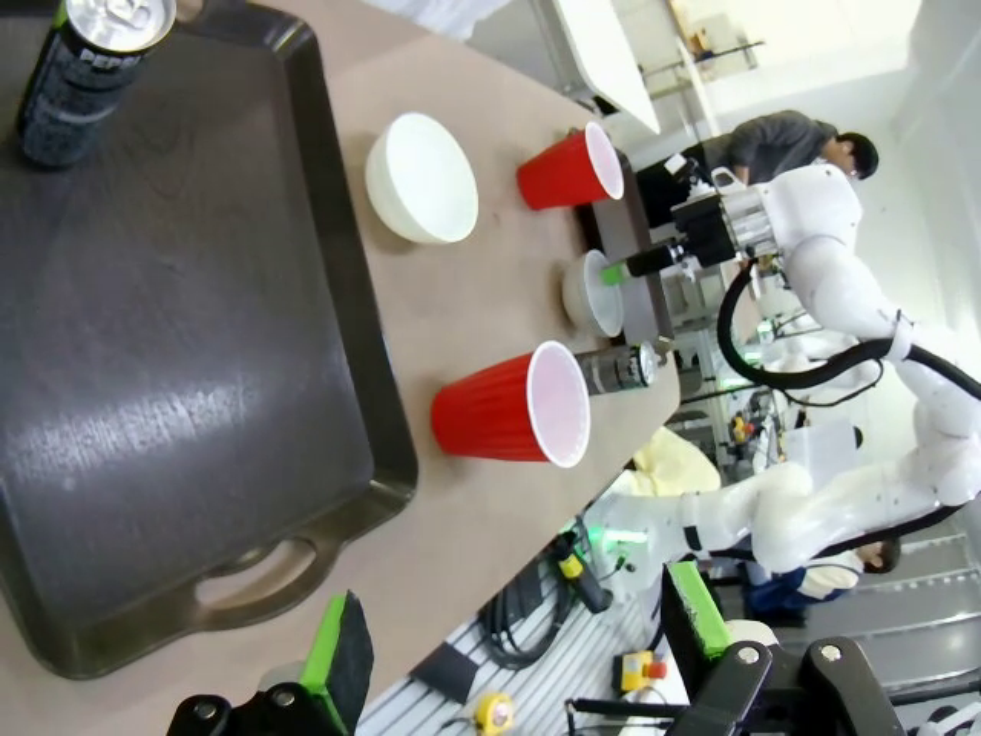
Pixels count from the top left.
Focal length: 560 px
how long is the cup at <518, 410> actually, not in the image
A. 5.9 centimetres
B. 12.2 centimetres
=> B.
Camera distance of the cup at <518, 410>?
A. 26.2 centimetres
B. 87.4 centimetres
C. 58.5 centimetres
D. 39.2 centimetres
=> D.
Can you measure the tray at <203, 407> to the can at <624, 367>?
A. 11.2 centimetres
B. 84.3 centimetres
C. 43.1 centimetres
D. 22.0 centimetres
=> C.
Is the cup at <518, 410> more than 3.4 centimetres in width?
A. No
B. Yes
=> B.
What's the depth to the bowl at <420, 180>?
A. 10.4 centimetres
B. 41.6 centimetres
C. 20.8 centimetres
=> B.
